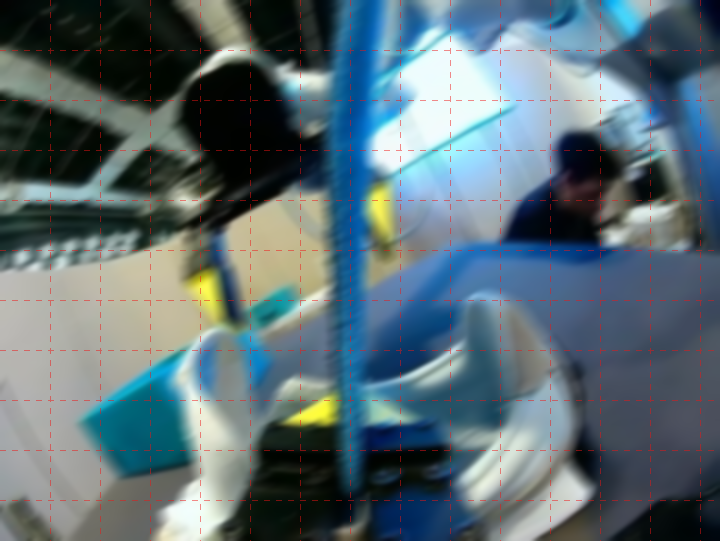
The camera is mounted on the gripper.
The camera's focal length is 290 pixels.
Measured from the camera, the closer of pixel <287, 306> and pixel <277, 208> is pixel <287, 306>.
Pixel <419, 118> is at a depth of 146 cm.
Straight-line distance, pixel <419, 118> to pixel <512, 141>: 105 cm.
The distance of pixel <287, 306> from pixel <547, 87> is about 275 cm.
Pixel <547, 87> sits 166 cm from the camera.
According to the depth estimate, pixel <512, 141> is 194 cm from the camera.
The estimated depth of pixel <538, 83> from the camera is 168 cm.
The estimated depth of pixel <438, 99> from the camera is 134 cm.
